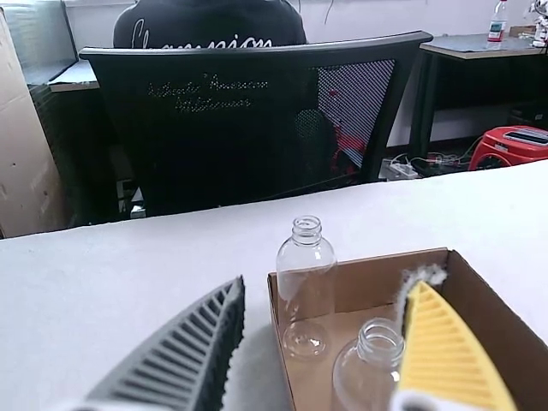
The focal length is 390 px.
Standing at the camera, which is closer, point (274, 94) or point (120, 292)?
point (120, 292)

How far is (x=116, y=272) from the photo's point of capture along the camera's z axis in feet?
1.521

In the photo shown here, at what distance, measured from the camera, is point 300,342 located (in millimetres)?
334

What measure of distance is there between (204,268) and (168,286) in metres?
0.046

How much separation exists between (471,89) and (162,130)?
6.172ft

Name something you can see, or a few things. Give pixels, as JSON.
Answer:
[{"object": "upright bottle", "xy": [369, 367]}]

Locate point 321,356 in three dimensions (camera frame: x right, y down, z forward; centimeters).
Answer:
(4.7, 13.3, 33.7)

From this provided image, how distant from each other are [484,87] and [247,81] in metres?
1.845

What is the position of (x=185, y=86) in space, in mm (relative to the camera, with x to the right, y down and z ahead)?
(-123, -175, 585)

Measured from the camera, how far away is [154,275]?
0.460 metres

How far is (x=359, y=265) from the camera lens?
355mm

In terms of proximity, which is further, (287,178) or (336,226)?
(287,178)

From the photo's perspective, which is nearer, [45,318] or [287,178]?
[45,318]

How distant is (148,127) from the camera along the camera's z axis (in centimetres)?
61.6

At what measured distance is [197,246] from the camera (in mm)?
505

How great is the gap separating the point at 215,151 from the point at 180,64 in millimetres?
154

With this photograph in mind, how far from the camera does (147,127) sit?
61.6cm

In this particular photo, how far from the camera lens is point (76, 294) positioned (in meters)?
0.436
